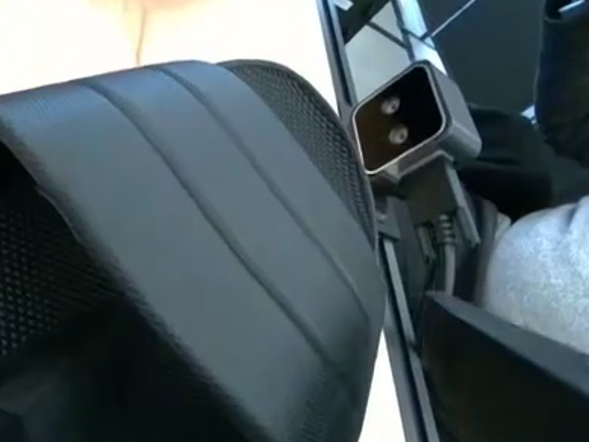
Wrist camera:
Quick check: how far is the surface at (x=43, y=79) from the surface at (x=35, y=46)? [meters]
0.015 m
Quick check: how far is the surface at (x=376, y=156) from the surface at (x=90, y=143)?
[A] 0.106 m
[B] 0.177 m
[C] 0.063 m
[B] 0.177 m
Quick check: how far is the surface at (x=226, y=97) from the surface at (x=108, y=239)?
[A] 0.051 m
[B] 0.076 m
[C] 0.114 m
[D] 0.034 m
[A] 0.051 m
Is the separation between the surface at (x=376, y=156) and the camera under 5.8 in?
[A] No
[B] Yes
[A] No
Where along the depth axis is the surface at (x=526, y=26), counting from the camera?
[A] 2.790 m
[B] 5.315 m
[A] 2.790 m
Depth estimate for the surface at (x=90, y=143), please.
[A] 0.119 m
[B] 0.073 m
[B] 0.073 m
